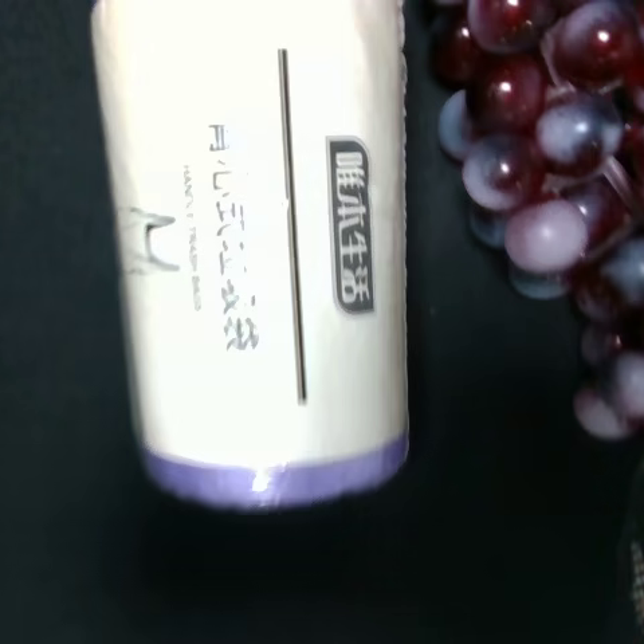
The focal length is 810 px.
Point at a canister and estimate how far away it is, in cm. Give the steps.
Location: (254, 255)
Opposite edges: (119, 255), (404, 250)
Span in pixels = √((404 - 119)² + (255 - 250)²) = 285 px
True span ≈ 6.0 cm
Depth = focal length · true span / span in pixels = 810 · 6.0 / 285 = 17.1 cm
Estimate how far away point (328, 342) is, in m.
0.16
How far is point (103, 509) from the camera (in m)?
0.22
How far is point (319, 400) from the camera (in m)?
0.16
